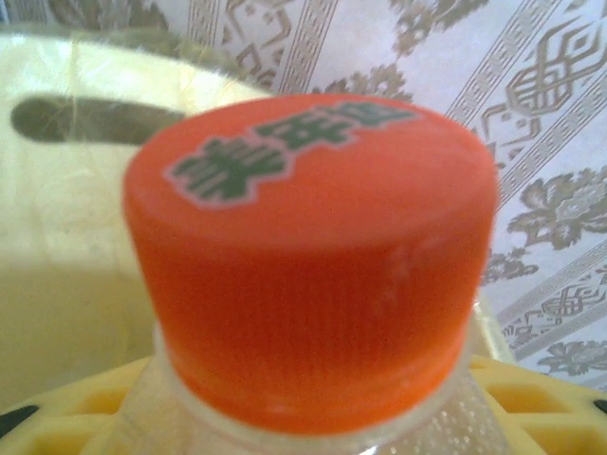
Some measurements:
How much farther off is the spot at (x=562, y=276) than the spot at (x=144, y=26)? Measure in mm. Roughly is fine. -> Roughly 80 millimetres farther from the camera.
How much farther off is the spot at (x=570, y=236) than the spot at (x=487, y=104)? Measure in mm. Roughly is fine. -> Roughly 52 millimetres farther from the camera.
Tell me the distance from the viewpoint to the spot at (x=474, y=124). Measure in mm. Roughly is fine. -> About 198 millimetres from the camera.
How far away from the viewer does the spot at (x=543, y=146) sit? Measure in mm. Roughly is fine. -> That's 201 millimetres.
